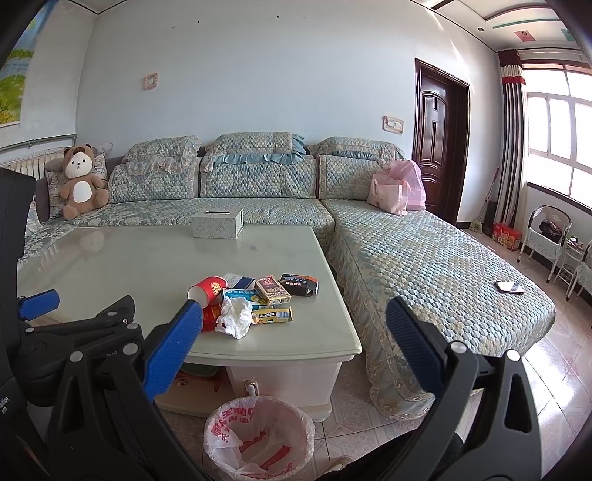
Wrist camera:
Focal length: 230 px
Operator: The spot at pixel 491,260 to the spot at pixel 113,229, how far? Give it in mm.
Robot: 1939 mm
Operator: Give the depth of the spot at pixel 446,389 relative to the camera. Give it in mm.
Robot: 52 mm
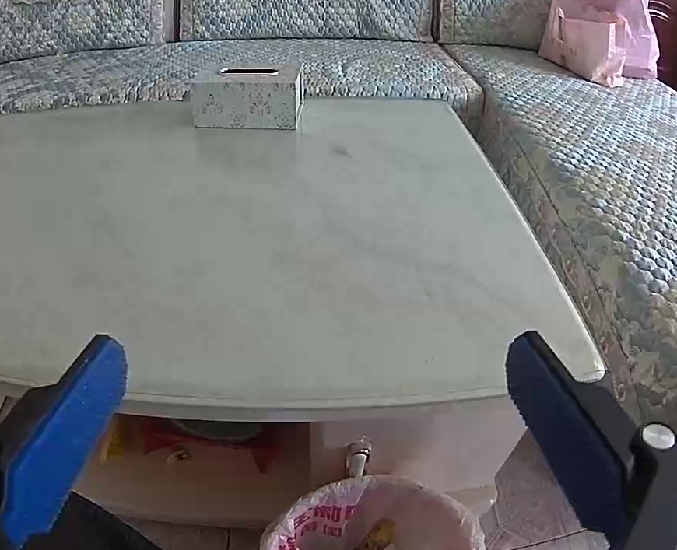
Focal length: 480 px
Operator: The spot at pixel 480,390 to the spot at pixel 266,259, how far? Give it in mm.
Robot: 271 mm
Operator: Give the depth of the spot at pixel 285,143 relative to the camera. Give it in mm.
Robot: 755 mm
